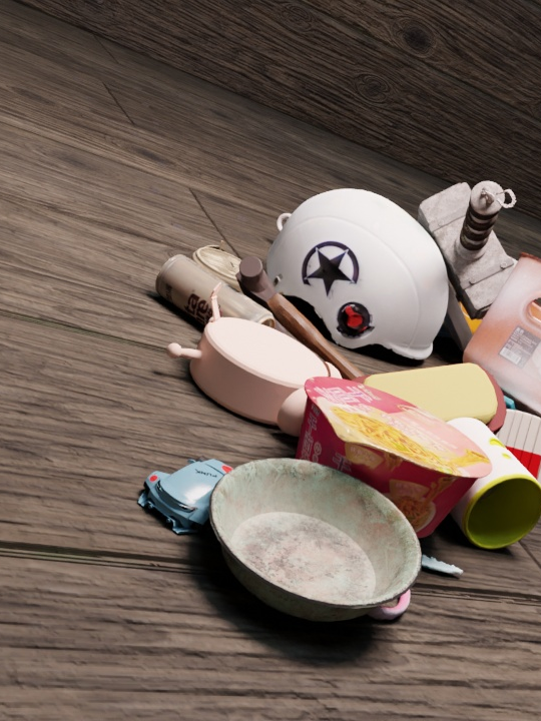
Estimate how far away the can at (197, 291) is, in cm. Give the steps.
Edges: (171, 256), (275, 327)
Real size across the line of sight ≈ 13.9 cm
Size in the image = sqrt((275 - 171)^2 + (327 - 256)^2) = 126 px
Focal length ≈ 920 px
Depth = focal length * real size / size in the image = 920 * 13.9 / 126 = 101.5 cm
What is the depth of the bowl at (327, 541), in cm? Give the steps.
Edges: (217, 539), (418, 539)
Real size across the line of sight ≈ 14.5 cm
Size in the image = 418 - 217 = 201 px
Depth = focal length * real size / size in the image = 920 * 14.5 / 201 = 66.4 cm
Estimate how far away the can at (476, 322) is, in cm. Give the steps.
Edges: (511, 257), (466, 330)
Real size across the line of sight ≈ 13.9 cm
Size in the image = sqrt((511 - 466)^2 + (330 - 257)^2) = 86 px
Depth = focal length * real size / size in the image = 920 * 13.9 / 86 = 148.7 cm
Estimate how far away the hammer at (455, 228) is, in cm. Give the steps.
Edges: (477, 183), (477, 319)
Real size across the line of sight ≈ 17.3 cm
Size in the image = 319 - 183 = 136 px
Depth = focal length * real size / size in the image = 920 * 17.3 / 136 = 117.0 cm
